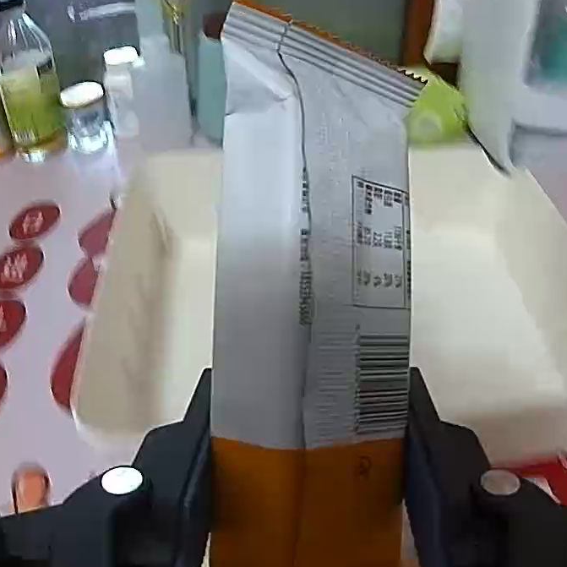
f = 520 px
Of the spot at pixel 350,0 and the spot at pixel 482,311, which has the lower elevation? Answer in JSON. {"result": "spot at pixel 482,311"}
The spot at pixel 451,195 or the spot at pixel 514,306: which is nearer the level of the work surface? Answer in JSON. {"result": "spot at pixel 514,306"}
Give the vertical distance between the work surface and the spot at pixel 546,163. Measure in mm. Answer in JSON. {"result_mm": 16}
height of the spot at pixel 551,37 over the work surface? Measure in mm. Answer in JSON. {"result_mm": 166}
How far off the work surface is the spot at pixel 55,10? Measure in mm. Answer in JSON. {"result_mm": 152}
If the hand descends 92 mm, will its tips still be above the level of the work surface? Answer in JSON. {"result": true}
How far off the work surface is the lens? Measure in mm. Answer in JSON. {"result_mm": 296}
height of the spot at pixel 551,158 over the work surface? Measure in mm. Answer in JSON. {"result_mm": 24}
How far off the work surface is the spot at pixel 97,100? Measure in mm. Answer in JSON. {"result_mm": 54}
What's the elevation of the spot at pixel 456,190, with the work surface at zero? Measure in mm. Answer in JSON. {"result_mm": 48}
